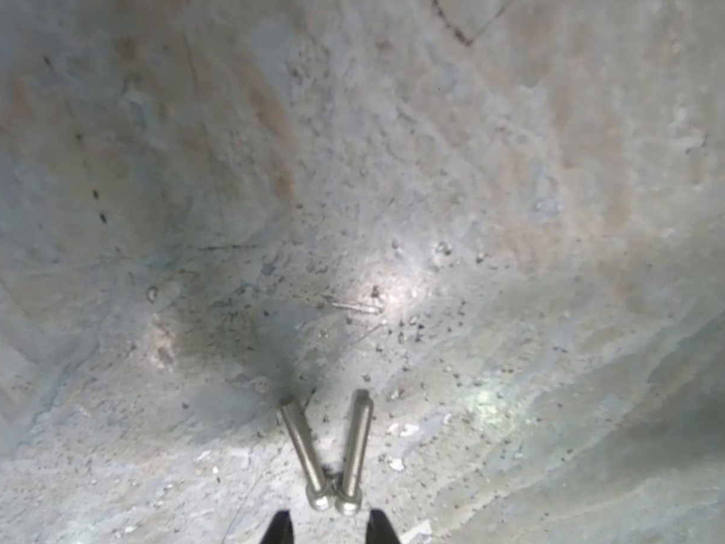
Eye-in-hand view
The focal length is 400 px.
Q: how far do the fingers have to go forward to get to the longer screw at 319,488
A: Around 2.3 centimeters to go.
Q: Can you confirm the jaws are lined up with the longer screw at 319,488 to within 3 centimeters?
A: Yes
